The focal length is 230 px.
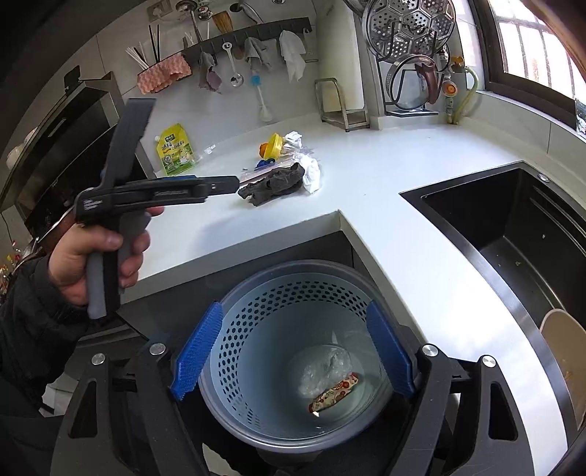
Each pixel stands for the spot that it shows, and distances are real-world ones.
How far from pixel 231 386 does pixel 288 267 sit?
0.675 ft

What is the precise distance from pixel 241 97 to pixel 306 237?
2.051 ft

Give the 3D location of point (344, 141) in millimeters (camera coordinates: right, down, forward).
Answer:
(127, -272, 509)

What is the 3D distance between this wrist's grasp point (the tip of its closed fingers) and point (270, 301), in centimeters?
25.5

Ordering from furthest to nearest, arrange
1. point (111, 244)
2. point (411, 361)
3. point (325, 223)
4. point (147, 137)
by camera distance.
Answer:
point (147, 137), point (325, 223), point (111, 244), point (411, 361)

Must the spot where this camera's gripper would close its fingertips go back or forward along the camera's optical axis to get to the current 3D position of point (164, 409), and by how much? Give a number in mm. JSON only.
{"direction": "back", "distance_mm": 82}

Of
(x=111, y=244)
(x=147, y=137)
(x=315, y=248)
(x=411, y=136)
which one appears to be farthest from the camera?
(x=147, y=137)

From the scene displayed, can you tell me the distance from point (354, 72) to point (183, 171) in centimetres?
63.4

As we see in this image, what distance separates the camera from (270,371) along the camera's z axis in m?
0.423

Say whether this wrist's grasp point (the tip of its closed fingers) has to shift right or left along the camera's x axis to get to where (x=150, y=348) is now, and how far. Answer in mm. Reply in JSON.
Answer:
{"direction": "left", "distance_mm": 58}

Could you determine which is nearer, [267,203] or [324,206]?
[324,206]

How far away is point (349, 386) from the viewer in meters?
0.371

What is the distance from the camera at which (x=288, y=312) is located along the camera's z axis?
403 mm

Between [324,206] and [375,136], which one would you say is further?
[375,136]

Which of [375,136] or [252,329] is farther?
[375,136]

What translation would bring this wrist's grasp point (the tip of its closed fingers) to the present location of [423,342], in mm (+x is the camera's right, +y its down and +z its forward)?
(105, 39, 23)

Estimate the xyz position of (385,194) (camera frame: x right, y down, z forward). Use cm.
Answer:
(13.4, -8.2, 30.3)

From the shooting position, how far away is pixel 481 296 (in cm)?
15.4

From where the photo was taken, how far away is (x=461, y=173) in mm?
305

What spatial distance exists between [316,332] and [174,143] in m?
0.757

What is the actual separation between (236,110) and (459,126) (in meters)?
0.759

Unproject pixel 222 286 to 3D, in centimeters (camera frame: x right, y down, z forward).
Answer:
(-11.6, 5.9, 35.0)

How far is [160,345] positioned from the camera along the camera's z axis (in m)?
0.073

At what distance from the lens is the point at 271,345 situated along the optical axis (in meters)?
0.427

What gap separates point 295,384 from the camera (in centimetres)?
40.7

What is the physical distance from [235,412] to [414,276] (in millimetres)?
263

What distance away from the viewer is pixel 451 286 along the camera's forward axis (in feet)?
0.568
